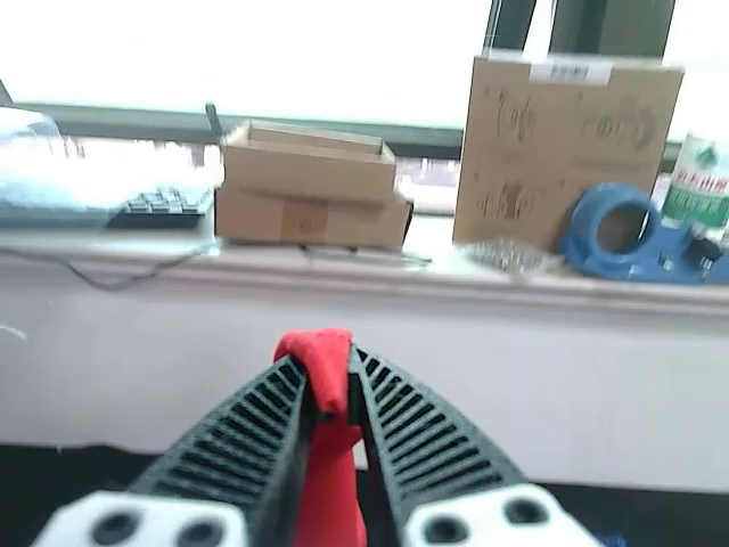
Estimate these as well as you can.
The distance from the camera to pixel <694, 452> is 54.3cm.
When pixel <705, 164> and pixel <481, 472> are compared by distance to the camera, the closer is pixel <481, 472>.
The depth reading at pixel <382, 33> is 79.0cm.
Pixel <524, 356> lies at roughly 50.5cm from the camera.
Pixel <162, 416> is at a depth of 53.6cm.
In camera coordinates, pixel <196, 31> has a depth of 78.2cm.
